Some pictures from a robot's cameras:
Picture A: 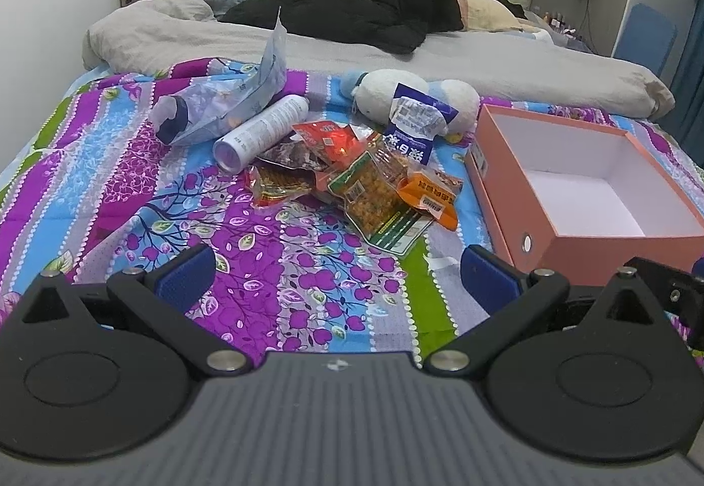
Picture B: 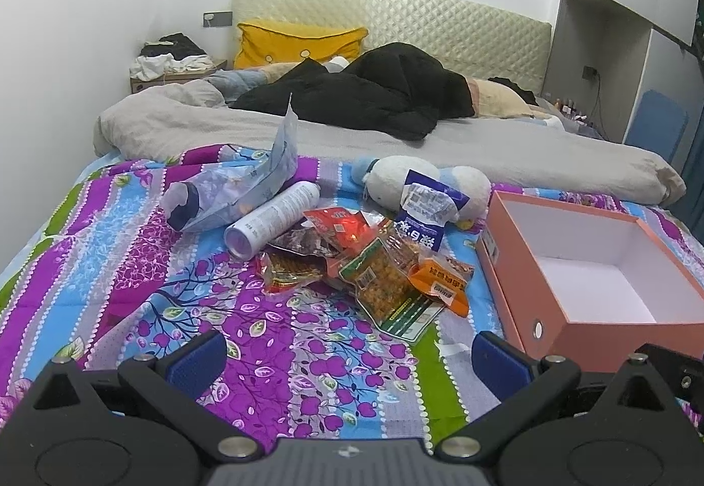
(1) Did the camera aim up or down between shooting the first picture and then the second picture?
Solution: up
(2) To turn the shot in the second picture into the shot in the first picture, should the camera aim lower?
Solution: yes
